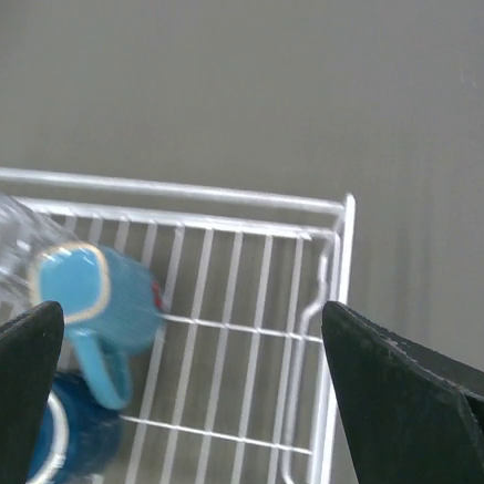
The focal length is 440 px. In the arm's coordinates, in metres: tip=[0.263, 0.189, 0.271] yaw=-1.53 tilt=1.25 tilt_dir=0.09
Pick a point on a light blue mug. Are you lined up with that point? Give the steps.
Light blue mug: pixel (105, 291)
Going straight down, the gripper lands at: (234, 377)
Error right in the picture ≈ -0.070 m
Error up in the picture ≈ 0.040 m
Picture right, in the arm's axes = (cos(yaw), sin(yaw)) = (cos(-1.53), sin(-1.53)) = (0.041, -0.999)
Picture up, in the arm's axes = (-sin(yaw), cos(yaw)) = (0.999, 0.041)
Move = error right × picture right + error up × picture up = -0.070 × (0.041, -0.999) + 0.040 × (0.999, 0.041) = (0.037, 0.072) m
New position = tip + move = (0.263, 0.189) + (0.037, 0.072) = (0.300, 0.261) m
Distance to move = √(0.037² + 0.072²) = 0.081 m
Lined up (within 0.02 m)? 0.081 ≥ 0.02, so no
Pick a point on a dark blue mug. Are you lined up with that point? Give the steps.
Dark blue mug: pixel (78, 442)
Going straight down, the gripper lands at: (234, 377)
Error right in the picture ≈ -0.093 m
Error up in the picture ≈ -0.049 m
Picture right, in the arm's axes = (cos(yaw), sin(yaw)) = (cos(-1.53), sin(-1.53)) = (0.041, -0.999)
Picture up, in the arm's axes = (-sin(yaw), cos(yaw)) = (0.999, 0.041)
Move = error right × picture right + error up × picture up = -0.093 × (0.041, -0.999) + (-0.049) × (0.999, 0.041) = (-0.053, 0.091) m
New position = tip + move = (0.263, 0.189) + (-0.053, 0.091) = (0.210, 0.280) m
Distance to move = √((-0.053)² + 0.091²) = 0.105 m
Lined up (within 0.02 m)? 0.105 ≥ 0.02, so no
